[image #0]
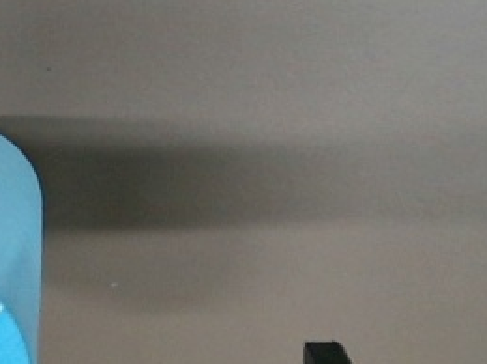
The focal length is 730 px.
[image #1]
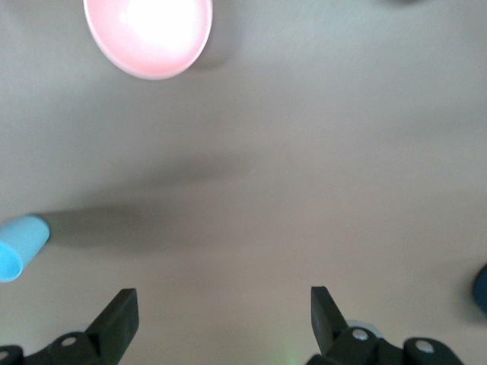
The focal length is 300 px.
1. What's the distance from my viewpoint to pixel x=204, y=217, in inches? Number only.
18.9
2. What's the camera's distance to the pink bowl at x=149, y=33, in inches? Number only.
14.1
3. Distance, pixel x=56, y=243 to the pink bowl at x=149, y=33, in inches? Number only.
15.6
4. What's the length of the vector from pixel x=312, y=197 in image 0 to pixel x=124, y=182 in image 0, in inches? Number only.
2.5
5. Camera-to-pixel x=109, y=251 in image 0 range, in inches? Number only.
10.1
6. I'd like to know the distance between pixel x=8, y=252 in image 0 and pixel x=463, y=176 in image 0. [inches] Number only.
6.0
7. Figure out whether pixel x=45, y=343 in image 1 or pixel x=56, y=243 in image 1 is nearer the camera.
pixel x=56, y=243 in image 1
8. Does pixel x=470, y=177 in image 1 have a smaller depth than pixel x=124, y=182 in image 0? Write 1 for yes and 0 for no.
0
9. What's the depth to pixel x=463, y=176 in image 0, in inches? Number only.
10.0
